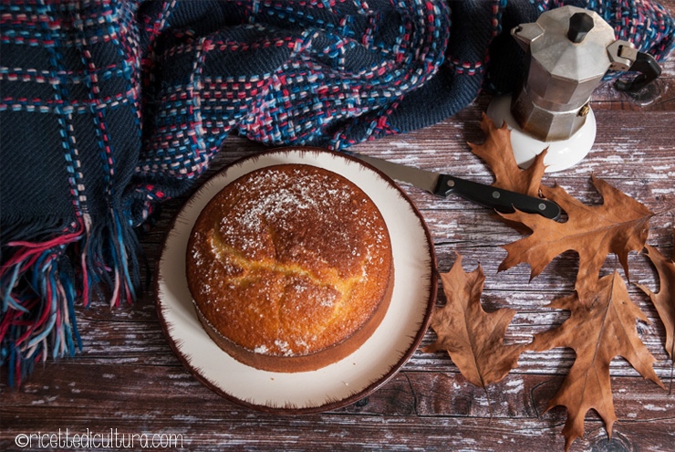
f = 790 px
the round cake at (290,268) vs the knife nearer: The round cake
the round cake at (290,268) physical width: 18.1 cm
the stovetop espresso maker distance from viewpoint: 71.5 cm
